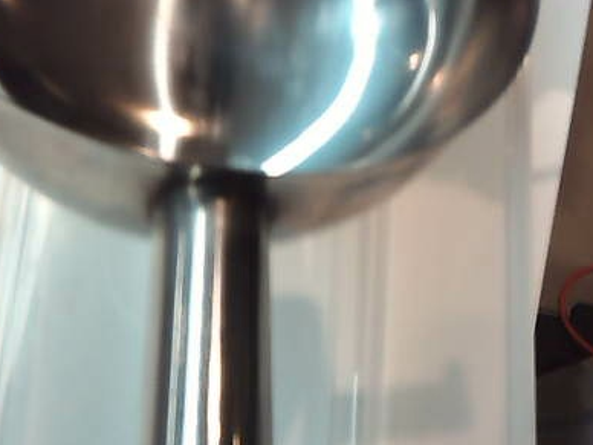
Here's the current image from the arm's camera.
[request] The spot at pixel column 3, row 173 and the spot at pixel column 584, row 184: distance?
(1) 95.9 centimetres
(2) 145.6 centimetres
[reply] 1
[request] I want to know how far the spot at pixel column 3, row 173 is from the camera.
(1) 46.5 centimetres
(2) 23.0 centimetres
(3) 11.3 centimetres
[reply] 2
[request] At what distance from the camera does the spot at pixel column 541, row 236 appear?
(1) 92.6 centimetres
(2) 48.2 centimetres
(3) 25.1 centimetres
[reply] 3
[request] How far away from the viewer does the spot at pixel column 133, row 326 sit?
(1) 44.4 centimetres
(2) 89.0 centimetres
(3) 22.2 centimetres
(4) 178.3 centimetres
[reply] 3
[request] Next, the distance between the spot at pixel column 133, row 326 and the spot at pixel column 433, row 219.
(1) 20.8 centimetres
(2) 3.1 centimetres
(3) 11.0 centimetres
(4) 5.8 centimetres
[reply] 3
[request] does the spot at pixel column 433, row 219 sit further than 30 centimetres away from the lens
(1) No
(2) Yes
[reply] 1
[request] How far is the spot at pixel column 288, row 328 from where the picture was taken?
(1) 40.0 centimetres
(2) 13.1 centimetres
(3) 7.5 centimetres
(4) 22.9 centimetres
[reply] 4
